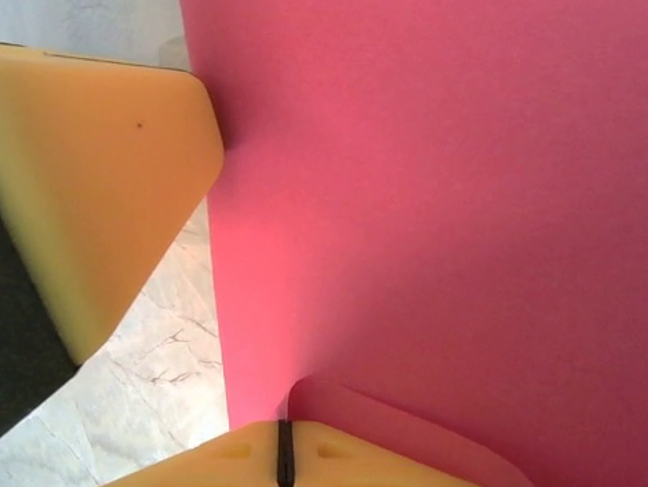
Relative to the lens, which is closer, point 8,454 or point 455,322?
point 455,322

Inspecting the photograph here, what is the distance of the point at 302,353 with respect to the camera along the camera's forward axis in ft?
0.291

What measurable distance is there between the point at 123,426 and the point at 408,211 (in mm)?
113

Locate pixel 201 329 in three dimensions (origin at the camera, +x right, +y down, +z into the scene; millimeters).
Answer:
(-24, 17, 106)

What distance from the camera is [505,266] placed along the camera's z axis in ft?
0.206

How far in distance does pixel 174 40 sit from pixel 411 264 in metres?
0.055

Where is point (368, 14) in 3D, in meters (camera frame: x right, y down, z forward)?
(0.005, -0.027, 0.065)

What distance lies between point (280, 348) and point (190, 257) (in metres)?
0.026

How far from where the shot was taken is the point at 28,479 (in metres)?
0.227

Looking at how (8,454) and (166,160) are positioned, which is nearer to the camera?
(166,160)

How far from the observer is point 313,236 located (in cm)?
8.0

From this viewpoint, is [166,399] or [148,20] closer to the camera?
[148,20]

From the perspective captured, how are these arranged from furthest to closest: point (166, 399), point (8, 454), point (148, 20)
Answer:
point (8, 454) > point (166, 399) > point (148, 20)

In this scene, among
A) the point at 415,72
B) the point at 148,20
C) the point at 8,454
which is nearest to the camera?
the point at 415,72

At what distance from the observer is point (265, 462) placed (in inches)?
2.87

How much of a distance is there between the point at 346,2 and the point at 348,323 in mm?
44

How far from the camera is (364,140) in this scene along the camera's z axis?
0.070 meters

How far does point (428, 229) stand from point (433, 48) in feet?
0.069

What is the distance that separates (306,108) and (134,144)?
0.079ft

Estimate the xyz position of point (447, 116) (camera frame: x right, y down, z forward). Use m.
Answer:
(0.014, -0.014, 0.062)

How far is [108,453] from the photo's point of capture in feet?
0.512

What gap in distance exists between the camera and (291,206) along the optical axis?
0.267 ft

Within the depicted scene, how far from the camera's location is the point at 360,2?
6.5cm
